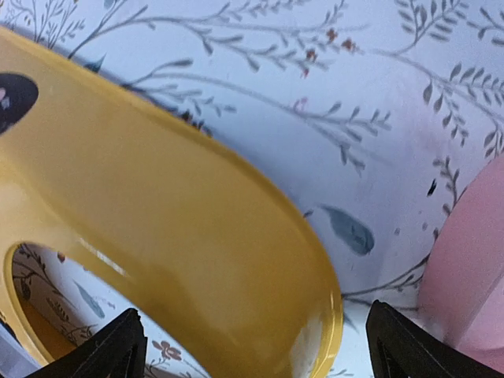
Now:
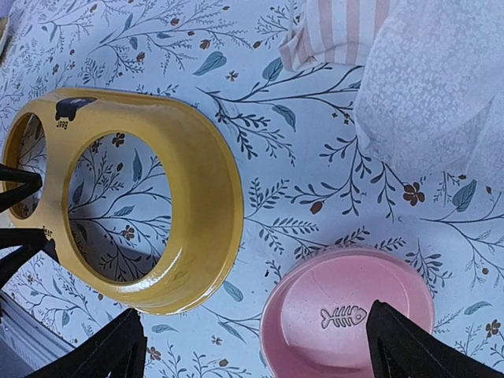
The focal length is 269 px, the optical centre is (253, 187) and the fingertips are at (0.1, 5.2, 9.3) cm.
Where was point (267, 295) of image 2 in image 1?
[425, 238]
